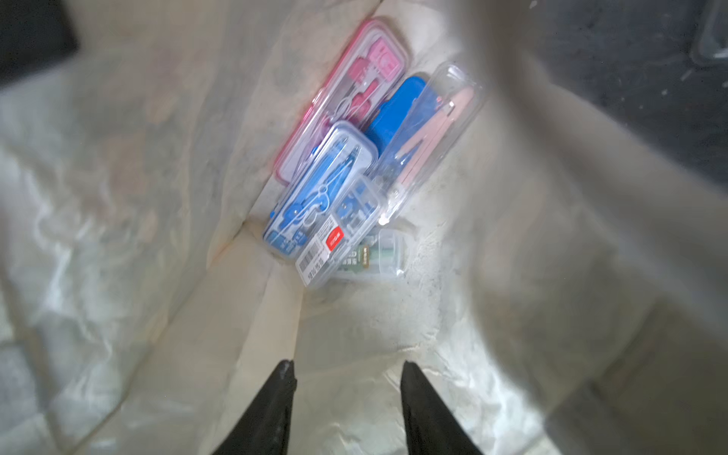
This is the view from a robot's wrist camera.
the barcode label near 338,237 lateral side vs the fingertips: left
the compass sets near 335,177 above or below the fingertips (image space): above
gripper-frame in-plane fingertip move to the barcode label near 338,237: left: 1.5 centimeters, then down: 2.5 centimeters
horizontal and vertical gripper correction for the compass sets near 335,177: left: 1.8 centimeters, then up: 2.3 centimeters
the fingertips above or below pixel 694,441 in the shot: above
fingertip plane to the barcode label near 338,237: 14.6 centimeters
